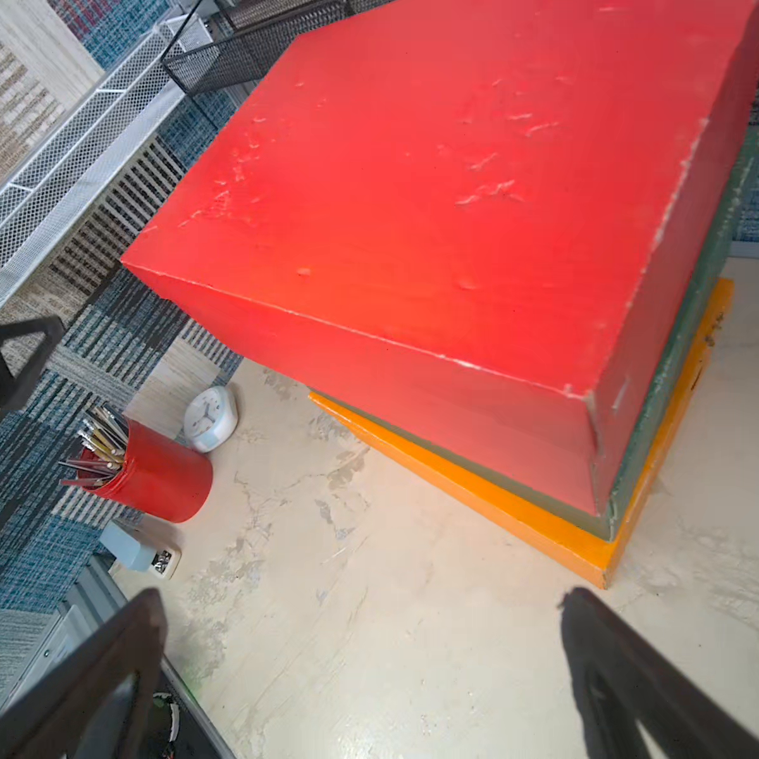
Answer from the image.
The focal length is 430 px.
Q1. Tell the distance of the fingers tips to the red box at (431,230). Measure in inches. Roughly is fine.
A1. 5 in

